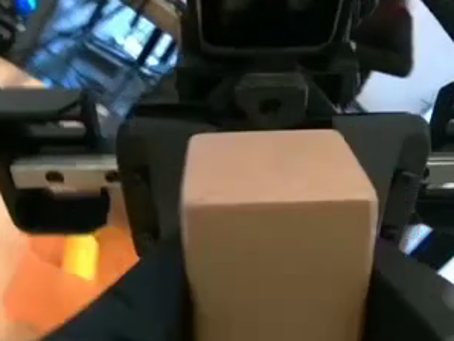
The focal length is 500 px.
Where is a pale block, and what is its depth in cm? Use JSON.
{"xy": [273, 296], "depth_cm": 8.0}
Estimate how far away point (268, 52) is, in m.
0.159
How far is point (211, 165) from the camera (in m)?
0.086
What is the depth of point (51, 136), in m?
0.161
